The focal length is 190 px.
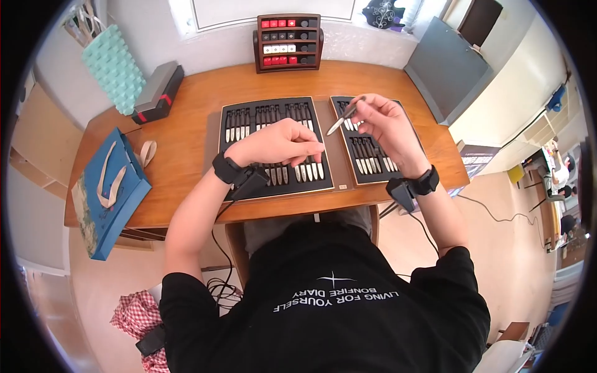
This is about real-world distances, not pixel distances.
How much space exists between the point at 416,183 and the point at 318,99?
0.323 m

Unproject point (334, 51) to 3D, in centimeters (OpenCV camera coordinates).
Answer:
(11.6, -45.1, 52.3)

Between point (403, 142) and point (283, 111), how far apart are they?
11.06 inches

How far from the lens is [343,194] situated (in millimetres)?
379

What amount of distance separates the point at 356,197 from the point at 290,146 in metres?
0.180

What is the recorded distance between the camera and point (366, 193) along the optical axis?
14.91 inches

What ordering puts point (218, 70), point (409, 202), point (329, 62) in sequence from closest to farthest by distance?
point (409, 202)
point (218, 70)
point (329, 62)

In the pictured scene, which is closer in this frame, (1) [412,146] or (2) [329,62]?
(1) [412,146]

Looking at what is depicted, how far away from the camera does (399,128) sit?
25.0 cm

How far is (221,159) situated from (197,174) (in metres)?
0.157

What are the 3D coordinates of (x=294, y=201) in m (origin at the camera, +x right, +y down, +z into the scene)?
(-0.012, 0.030, 0.370)

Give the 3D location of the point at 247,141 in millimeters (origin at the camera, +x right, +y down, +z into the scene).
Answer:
(-78, -65, 271)

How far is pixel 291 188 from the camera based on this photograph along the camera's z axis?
360mm

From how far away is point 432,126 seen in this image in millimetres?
483

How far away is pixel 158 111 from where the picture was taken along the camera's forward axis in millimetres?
385

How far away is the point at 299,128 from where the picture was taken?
284 millimetres

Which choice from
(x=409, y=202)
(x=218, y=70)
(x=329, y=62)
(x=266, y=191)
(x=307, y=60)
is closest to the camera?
(x=409, y=202)

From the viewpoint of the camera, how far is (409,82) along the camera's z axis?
1.797 feet

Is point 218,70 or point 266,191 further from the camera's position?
point 218,70

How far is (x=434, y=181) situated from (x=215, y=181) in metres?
0.344

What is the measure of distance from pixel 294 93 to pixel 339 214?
1.177 feet

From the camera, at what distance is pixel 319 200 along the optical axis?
37.4 cm

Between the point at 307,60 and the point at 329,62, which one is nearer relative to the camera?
the point at 307,60
